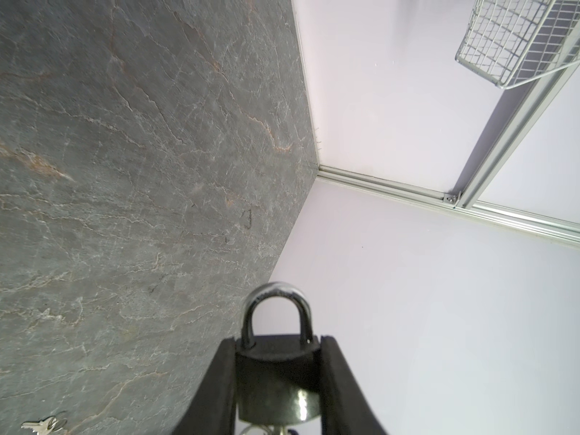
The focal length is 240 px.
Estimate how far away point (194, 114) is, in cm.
29.7
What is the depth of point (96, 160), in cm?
21.9
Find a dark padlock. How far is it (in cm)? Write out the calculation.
Position in the image: (276, 360)
Endpoints: (236, 354), (316, 353)
Span in the image = sqrt((316 - 236)**2 + (354 - 353)**2) = 80 px
True span ~ 2.8 cm
Depth = focal length * true span / span in the image = 240 * 2.8 / 80 = 8.4 cm
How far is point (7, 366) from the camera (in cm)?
20.3
